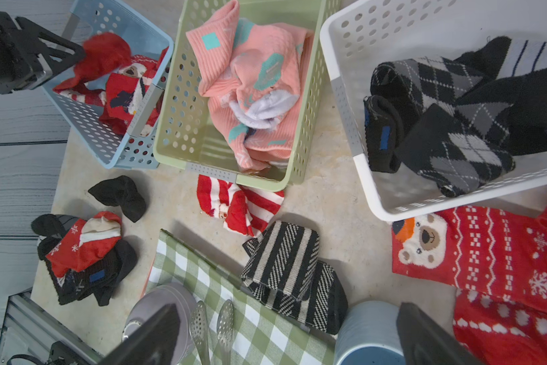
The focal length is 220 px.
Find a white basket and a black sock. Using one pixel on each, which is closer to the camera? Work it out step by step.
White basket: pixel (437, 12), depth ≈ 26.7 cm
Black sock: pixel (115, 191), depth ≈ 42.2 cm
Compare the depths: 26.7 < 42.2
Answer: white basket
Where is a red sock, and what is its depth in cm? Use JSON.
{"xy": [506, 332], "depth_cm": 21.6}
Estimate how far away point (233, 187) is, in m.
0.304
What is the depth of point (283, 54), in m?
0.272
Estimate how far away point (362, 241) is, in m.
0.285
